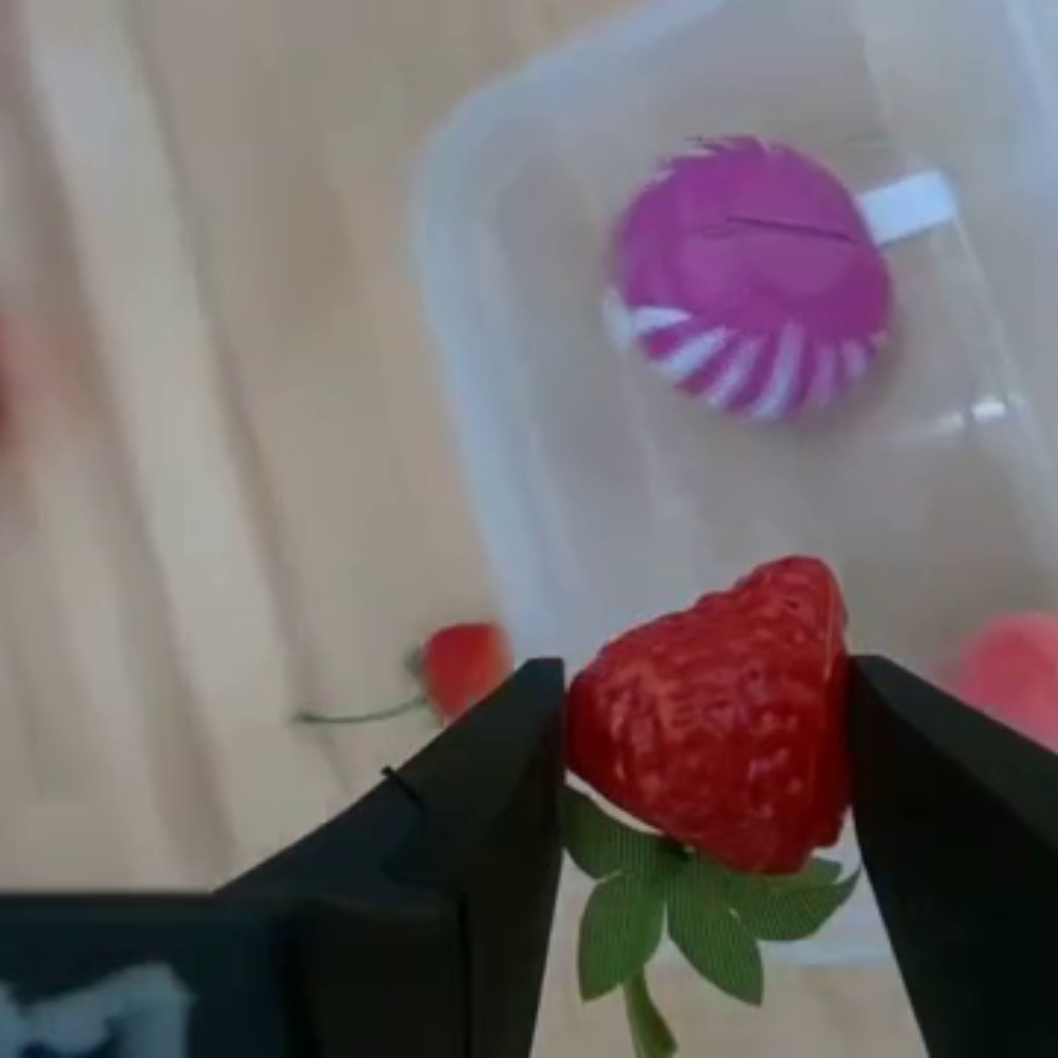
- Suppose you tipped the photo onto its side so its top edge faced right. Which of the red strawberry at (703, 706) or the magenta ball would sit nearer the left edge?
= the red strawberry
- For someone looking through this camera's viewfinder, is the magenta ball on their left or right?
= right
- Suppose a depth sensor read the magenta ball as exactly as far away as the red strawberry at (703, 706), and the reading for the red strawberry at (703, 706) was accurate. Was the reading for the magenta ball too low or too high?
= too low
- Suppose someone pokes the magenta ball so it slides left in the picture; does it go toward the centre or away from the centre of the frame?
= toward the centre
